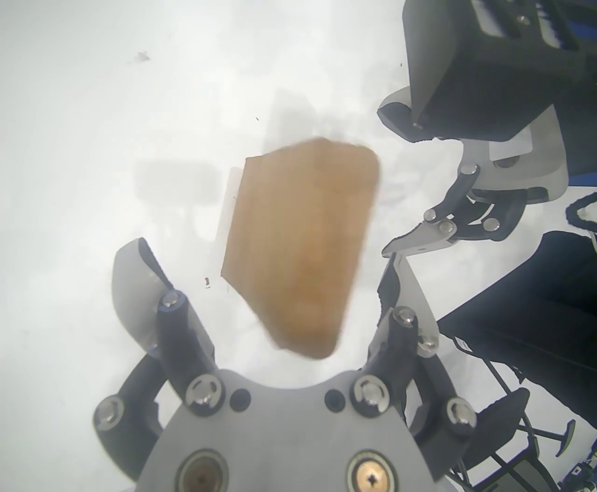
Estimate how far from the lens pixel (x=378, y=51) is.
223 millimetres

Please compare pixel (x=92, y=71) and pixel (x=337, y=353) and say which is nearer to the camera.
pixel (x=92, y=71)

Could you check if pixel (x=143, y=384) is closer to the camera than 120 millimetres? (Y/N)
Y

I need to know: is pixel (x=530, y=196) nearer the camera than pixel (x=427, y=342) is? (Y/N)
N

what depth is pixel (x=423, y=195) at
275 millimetres

